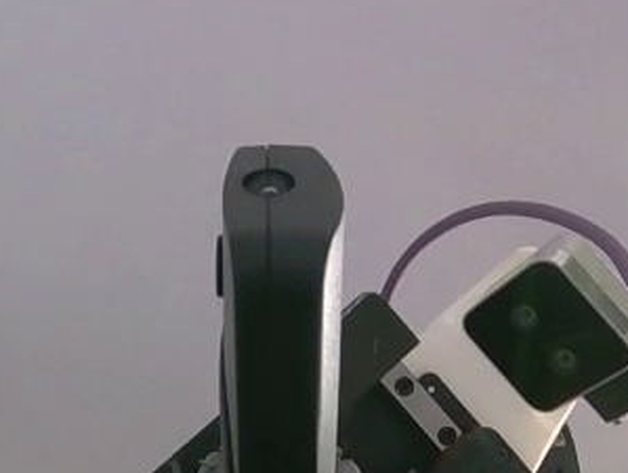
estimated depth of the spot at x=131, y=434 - 30 in
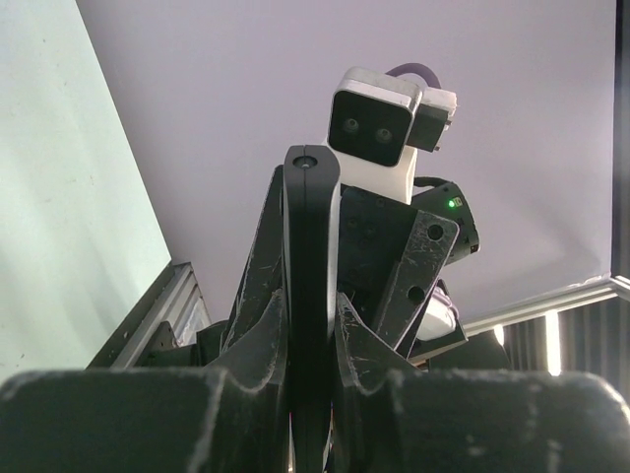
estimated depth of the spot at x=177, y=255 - 30 in
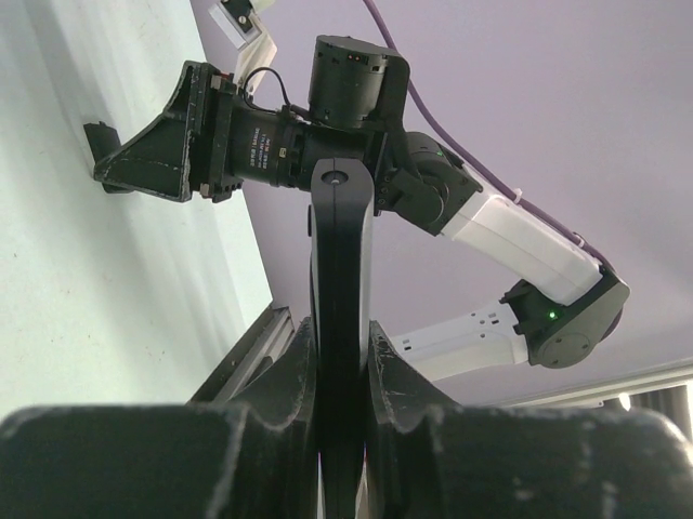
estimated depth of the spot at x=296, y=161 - 13 in
